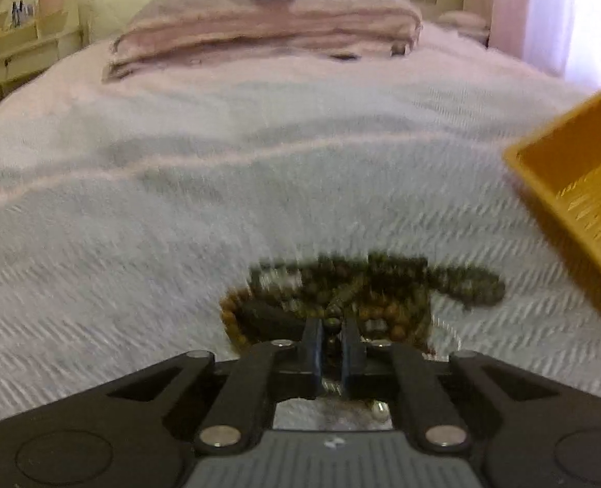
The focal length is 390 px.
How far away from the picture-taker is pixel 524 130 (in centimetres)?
42.8

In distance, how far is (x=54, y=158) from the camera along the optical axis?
40.2 cm

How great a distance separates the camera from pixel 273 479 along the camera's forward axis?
52 mm

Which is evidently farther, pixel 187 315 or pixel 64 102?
pixel 64 102

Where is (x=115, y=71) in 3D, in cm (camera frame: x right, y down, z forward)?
(-40.9, -36.7, 70.7)

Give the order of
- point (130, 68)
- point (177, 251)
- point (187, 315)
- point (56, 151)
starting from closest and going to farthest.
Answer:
point (187, 315) → point (177, 251) → point (56, 151) → point (130, 68)

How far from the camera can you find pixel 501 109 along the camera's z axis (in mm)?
489

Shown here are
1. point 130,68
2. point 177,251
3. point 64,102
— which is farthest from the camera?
point 130,68

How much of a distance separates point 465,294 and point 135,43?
815mm

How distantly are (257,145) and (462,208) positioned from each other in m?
0.22

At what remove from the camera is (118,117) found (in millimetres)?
467

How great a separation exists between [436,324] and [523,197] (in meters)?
0.17

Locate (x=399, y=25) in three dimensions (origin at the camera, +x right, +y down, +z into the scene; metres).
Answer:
(0.225, -0.520, 0.791)

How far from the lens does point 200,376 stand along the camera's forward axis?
8.3 centimetres

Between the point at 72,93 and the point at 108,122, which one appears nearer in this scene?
the point at 108,122

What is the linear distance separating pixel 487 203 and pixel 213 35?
2.325 ft

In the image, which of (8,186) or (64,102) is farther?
(64,102)

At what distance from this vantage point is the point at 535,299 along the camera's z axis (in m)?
0.22

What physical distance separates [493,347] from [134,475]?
194 millimetres

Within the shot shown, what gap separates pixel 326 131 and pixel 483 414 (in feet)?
1.21

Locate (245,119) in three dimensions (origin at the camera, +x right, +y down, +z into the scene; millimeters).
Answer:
(-70, -152, 455)

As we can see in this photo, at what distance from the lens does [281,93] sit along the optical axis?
0.51m

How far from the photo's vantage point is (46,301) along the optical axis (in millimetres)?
208
